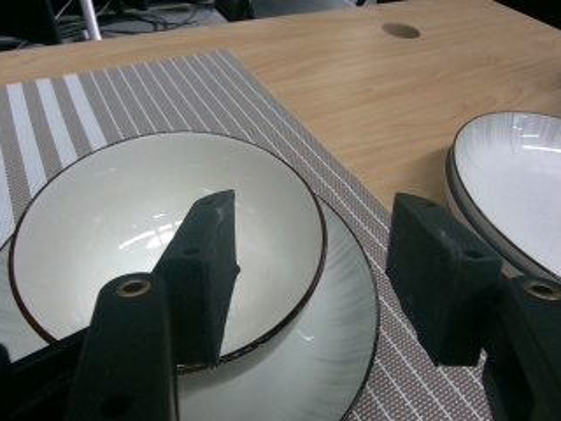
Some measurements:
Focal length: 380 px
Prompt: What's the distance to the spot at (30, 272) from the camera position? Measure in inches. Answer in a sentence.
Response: From the lens, the spot at (30, 272) is about 5.1 in away.

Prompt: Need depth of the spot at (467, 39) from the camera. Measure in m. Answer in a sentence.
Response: The depth of the spot at (467, 39) is 0.494 m.

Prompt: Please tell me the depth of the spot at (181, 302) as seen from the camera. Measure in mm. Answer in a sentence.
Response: From where the picture was taken, the spot at (181, 302) is about 76 mm away.

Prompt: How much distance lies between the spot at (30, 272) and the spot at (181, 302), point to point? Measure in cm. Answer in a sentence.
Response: Between the spot at (30, 272) and the spot at (181, 302), the distance is 8.5 cm.

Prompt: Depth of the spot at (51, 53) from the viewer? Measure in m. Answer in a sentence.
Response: Relative to the camera, the spot at (51, 53) sits at a depth of 0.370 m.

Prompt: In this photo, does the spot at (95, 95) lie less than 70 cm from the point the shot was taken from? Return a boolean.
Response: True

